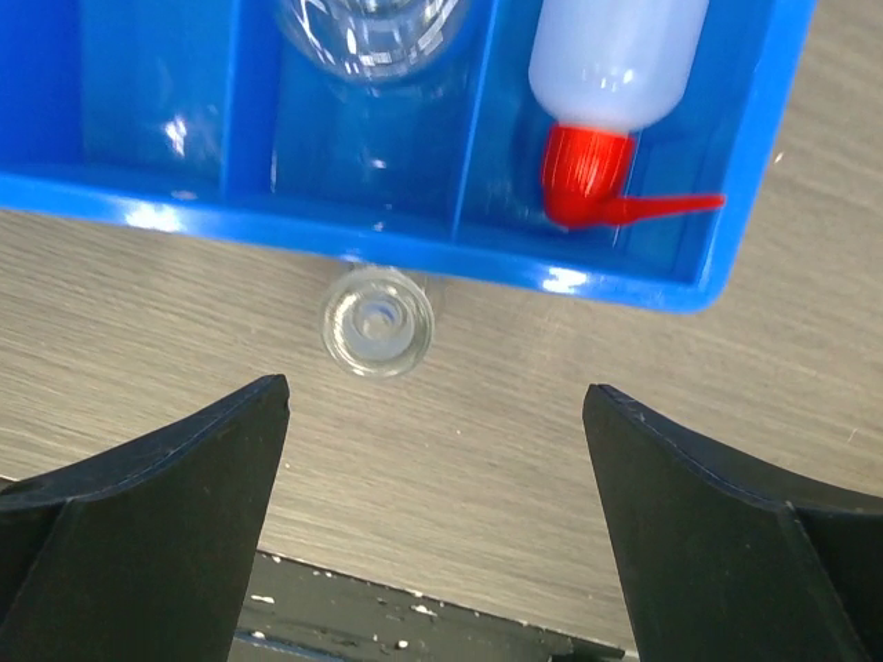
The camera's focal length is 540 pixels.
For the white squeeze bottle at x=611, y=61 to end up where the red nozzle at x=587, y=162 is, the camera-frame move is 0.5 centimeters left, 3.0 centimeters down and 1.7 centimeters forward.
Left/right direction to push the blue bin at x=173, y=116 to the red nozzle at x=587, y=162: right.
